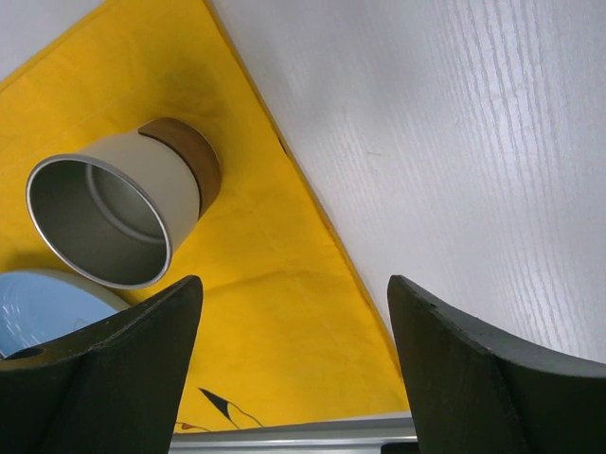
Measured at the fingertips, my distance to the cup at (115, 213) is 15 centimetres.
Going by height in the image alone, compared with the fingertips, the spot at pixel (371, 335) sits lower.
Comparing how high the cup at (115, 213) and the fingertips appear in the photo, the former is higher.
